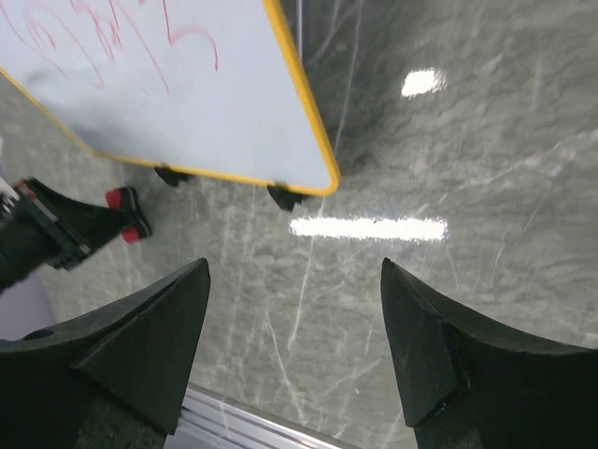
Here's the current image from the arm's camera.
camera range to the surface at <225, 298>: 43.2 centimeters
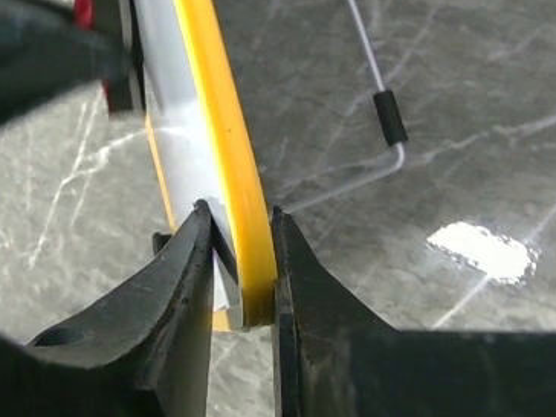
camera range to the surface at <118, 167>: 45.2 centimeters
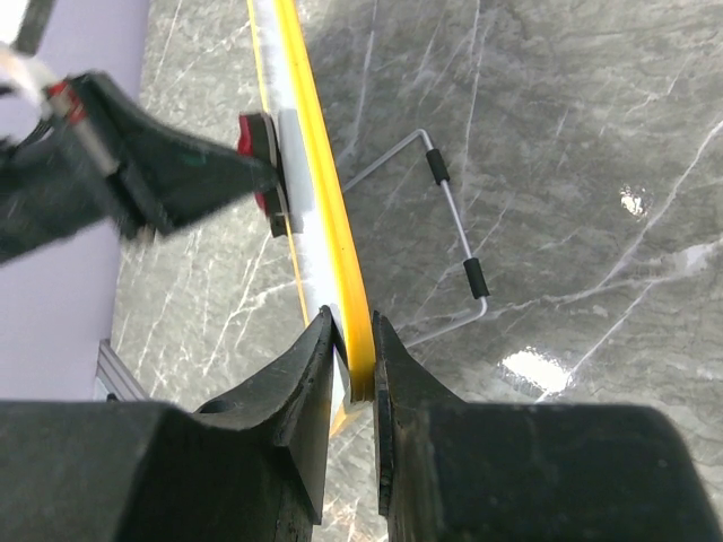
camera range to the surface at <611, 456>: 3.2 centimeters
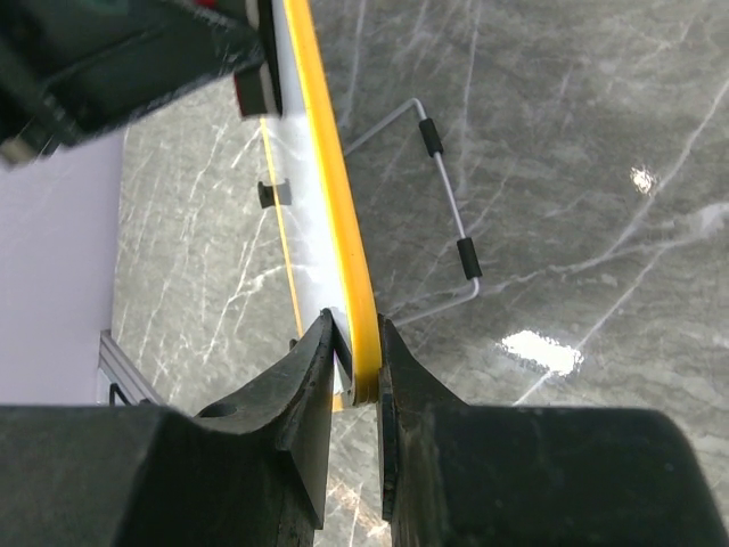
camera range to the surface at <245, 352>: 49.7 centimeters
